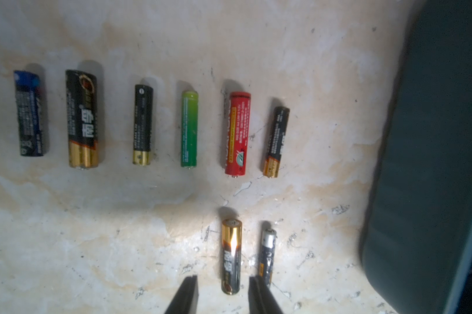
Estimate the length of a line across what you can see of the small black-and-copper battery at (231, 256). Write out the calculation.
Actual span: about 5.0 cm
Opposite edges: (231, 218), (231, 294)
Apparent span = 294 - 218 = 76 px
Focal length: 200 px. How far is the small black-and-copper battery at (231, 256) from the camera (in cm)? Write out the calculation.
Depth = focal length * actual span / apparent span = 200 * 5.0 / 76 = 13.2 cm
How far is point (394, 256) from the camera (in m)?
0.11
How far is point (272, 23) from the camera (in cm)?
12.2
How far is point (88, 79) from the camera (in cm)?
10.4
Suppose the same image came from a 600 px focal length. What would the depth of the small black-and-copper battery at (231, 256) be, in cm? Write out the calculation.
Depth = focal length * actual span / apparent span = 600 * 5.0 / 76 = 39.5 cm
